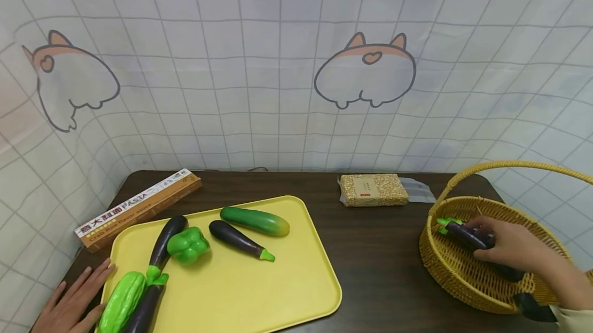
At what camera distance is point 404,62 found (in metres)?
0.535

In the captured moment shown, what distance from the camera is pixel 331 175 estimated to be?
79.6 cm

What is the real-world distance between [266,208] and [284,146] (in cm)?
19.3

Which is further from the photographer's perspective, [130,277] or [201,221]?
[201,221]

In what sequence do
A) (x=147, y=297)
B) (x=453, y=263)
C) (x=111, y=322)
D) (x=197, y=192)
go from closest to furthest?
(x=111, y=322)
(x=147, y=297)
(x=453, y=263)
(x=197, y=192)

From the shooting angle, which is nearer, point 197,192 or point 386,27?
point 386,27

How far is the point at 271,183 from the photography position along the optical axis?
74.1 cm

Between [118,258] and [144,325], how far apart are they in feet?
0.600

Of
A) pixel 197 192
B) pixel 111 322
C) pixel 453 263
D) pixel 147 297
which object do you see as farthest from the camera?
pixel 197 192

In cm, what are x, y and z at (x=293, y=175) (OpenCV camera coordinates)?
(-0.8, 2.9, 79.1)

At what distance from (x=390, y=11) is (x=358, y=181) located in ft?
1.348

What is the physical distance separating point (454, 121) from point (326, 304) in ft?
1.773

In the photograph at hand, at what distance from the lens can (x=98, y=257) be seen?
560mm

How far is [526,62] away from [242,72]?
1.828 feet

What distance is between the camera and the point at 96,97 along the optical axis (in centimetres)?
56.3

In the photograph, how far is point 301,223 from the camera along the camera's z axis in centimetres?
61.5

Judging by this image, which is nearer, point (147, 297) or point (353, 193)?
point (147, 297)

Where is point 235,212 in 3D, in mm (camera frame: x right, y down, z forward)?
(-144, 119, 623)

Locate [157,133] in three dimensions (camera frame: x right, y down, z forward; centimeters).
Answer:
(-34.7, -9.2, 66.0)

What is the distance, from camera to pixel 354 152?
736mm

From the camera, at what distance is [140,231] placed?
1.940 ft

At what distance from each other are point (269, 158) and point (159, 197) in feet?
0.999

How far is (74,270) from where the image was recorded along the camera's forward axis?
0.534 m
